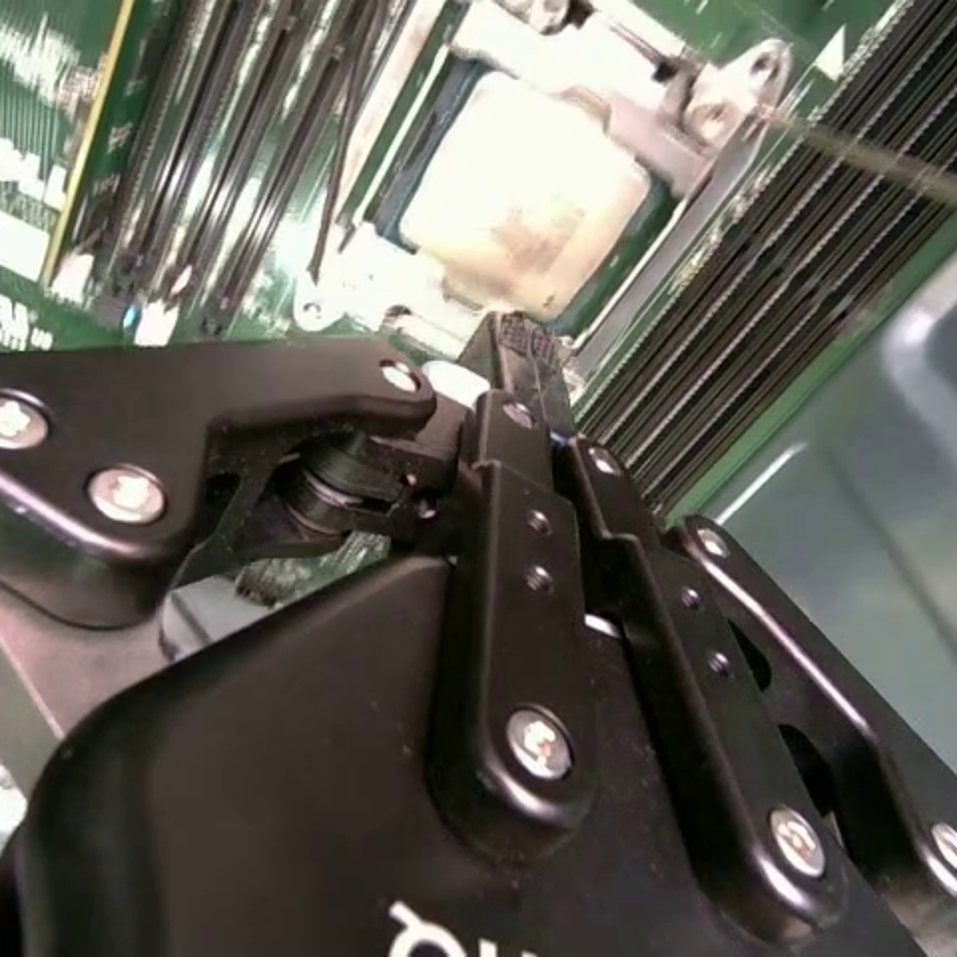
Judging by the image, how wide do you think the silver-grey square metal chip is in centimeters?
4.2 centimeters.
